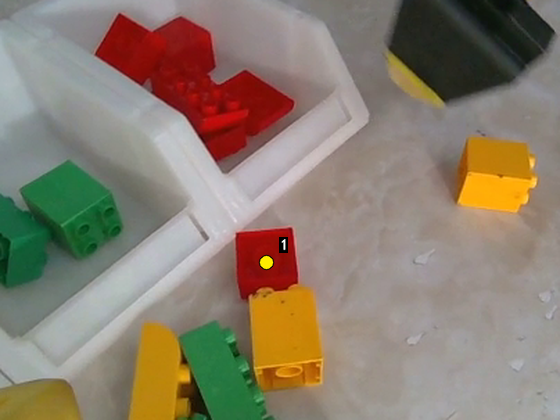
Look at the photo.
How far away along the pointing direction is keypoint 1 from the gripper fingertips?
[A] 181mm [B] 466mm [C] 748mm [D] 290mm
A
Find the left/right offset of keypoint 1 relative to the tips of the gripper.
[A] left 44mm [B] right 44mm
A
